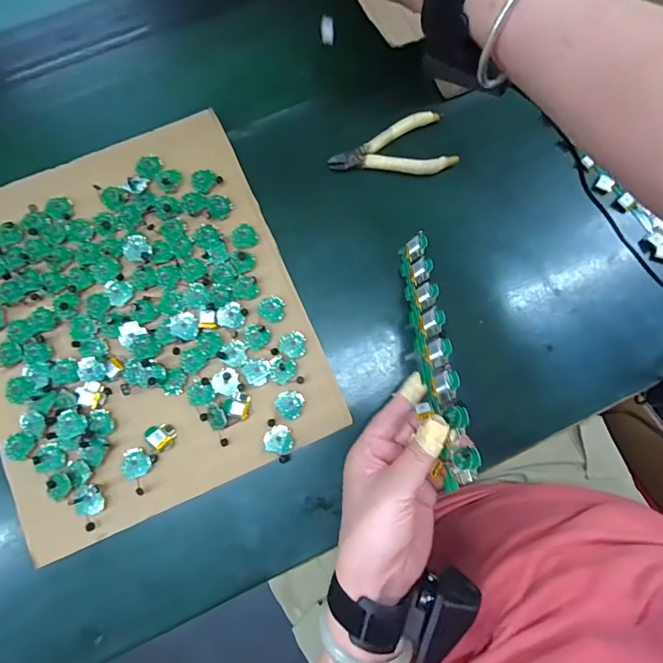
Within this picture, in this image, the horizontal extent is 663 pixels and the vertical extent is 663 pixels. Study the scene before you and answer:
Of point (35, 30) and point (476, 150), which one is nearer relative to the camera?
point (476, 150)

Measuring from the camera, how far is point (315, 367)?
0.377 metres

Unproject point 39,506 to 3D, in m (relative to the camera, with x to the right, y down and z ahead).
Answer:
(-0.249, 0.149, 0.347)

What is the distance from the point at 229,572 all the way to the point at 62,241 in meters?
0.338

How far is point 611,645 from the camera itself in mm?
240

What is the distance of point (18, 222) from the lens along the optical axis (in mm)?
387

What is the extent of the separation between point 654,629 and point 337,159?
0.429m

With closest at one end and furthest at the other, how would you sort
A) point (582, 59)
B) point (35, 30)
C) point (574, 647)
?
point (582, 59)
point (574, 647)
point (35, 30)

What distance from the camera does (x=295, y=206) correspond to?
40.7 cm

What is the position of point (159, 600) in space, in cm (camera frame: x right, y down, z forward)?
(-14.5, 22.7, 34.3)

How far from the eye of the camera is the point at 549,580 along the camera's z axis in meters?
0.307

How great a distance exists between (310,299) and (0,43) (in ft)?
1.530

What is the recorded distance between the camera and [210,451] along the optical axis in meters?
0.357

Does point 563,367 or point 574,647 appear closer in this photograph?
point 574,647

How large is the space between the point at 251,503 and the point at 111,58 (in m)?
0.551

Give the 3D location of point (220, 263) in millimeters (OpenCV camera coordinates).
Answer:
(-105, -64, 386)

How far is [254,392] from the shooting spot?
36.8 cm

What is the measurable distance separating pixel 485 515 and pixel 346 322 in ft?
0.775

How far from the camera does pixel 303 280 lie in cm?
39.5

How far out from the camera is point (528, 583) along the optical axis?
31.5cm

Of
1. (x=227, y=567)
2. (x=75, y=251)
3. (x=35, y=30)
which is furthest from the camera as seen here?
(x=35, y=30)

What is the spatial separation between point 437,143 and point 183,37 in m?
0.354
